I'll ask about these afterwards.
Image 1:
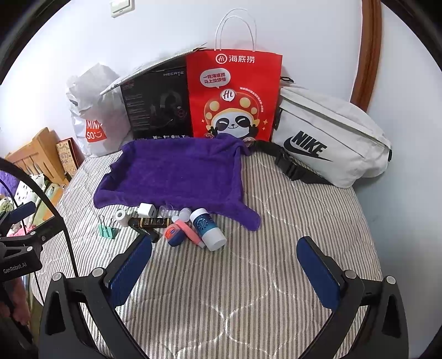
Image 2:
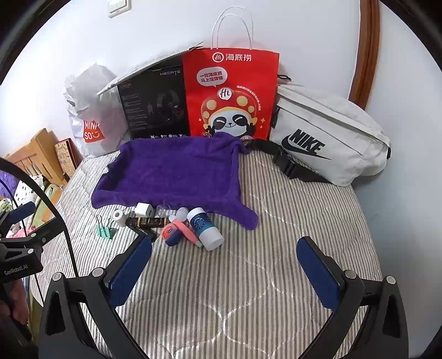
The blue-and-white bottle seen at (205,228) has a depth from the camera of 28.2 cm.
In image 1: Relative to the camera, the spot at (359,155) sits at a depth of 29.6 cm.
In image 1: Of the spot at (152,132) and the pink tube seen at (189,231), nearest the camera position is the pink tube seen at (189,231).
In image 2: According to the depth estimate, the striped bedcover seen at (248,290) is 23.8 cm from the camera.
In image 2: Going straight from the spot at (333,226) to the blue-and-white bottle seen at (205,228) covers 27.0 cm.
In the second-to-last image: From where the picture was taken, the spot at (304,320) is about 19.3 cm away.
